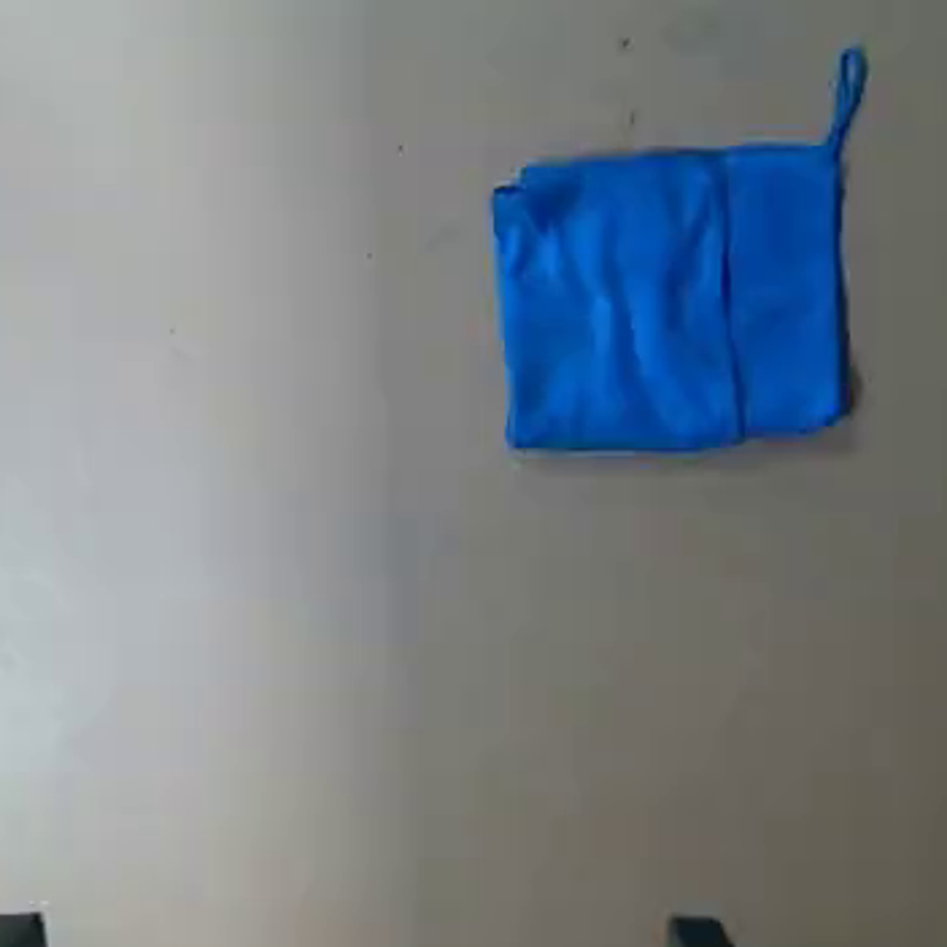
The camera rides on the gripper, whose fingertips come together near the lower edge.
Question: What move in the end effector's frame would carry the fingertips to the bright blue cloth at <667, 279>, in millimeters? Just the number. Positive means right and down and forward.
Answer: (131, -152, 391)

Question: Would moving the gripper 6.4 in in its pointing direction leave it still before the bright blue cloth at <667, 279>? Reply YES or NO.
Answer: YES

